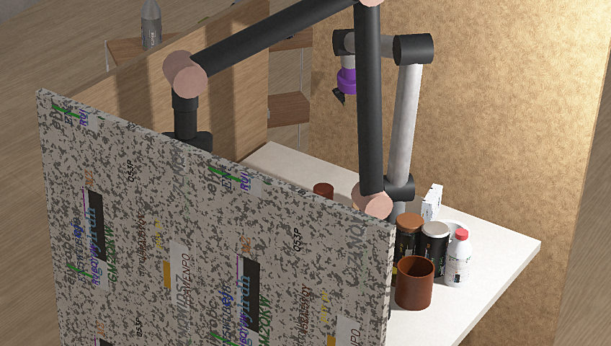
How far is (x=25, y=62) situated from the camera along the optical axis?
5.485 metres

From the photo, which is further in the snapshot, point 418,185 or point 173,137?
point 418,185

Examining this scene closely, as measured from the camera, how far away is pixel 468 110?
301.8 cm

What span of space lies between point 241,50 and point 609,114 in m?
3.369

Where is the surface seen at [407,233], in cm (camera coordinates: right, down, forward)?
(23.5, 14.0, 264.6)

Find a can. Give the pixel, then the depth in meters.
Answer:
(435, 244), 2.603 meters

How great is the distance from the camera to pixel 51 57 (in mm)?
5540

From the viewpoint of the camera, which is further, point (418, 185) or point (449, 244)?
point (418, 185)

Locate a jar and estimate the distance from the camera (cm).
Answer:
(407, 235), 264.5 cm

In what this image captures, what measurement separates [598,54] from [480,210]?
0.593 m

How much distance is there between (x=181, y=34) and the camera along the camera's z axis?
2716 mm

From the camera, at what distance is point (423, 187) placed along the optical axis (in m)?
3.215

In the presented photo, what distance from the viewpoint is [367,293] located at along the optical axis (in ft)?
6.683

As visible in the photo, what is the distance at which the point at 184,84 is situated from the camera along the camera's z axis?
7.259 ft

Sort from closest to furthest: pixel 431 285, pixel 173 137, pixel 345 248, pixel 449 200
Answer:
pixel 345 248 → pixel 173 137 → pixel 431 285 → pixel 449 200

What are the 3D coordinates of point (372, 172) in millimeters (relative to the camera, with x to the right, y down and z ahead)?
(147, -1, 2515)

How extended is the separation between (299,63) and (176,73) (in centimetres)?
340.0

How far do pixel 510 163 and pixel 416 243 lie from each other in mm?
490

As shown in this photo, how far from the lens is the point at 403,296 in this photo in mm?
2543
